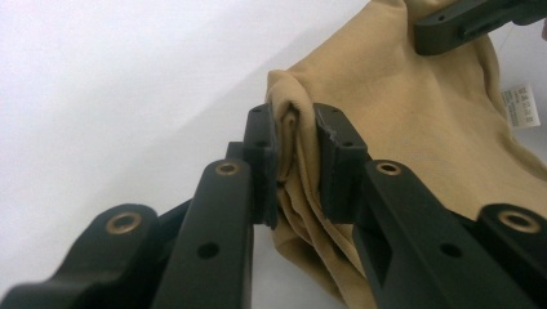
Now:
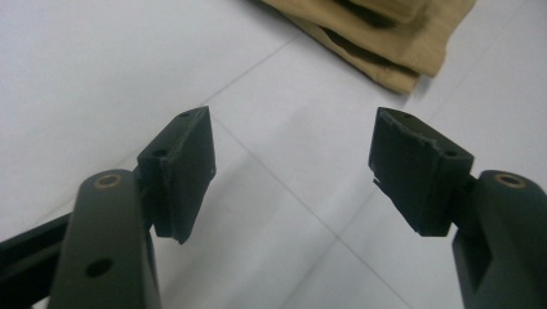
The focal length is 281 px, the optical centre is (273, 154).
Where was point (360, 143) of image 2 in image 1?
out of view
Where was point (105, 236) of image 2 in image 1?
on the gripper
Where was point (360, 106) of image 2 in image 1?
out of view
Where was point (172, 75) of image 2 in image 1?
out of view
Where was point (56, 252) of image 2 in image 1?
on the gripper
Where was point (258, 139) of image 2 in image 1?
out of view
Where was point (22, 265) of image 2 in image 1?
on the gripper
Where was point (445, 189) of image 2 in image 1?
on the gripper
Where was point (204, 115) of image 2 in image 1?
on the gripper
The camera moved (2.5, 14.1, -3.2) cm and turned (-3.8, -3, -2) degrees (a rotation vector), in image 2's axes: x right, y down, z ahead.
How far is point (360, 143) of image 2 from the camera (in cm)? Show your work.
Match in image 1: out of view, so can't triangulate
Depth by eye ≈ 14.9 cm
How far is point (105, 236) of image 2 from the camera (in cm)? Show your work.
Match in image 1: it moves with the camera, so can't triangulate
Depth by eye ≈ 5.7 cm
